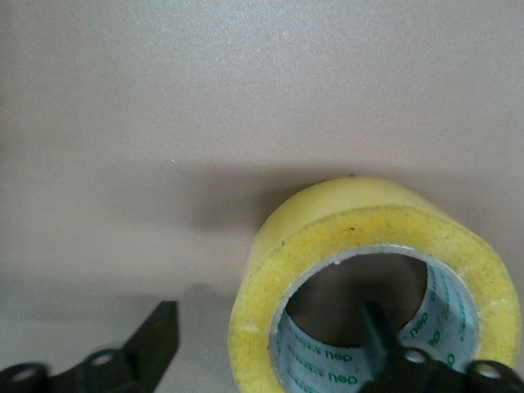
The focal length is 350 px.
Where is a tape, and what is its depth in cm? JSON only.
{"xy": [340, 225], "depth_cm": 11.6}
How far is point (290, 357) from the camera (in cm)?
15.3
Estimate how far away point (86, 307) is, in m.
0.175
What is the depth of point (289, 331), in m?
0.165
